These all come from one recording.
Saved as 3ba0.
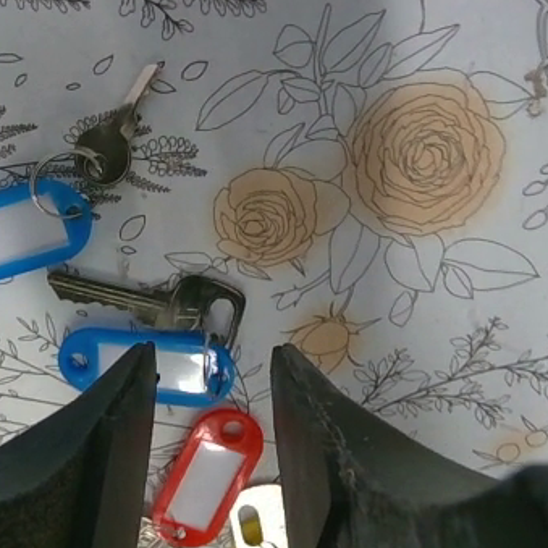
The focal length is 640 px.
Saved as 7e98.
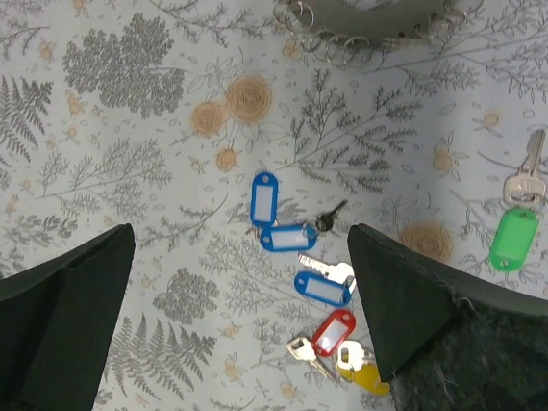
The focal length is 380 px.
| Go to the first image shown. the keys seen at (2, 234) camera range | 6.3 in |
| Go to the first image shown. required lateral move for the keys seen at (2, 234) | left |
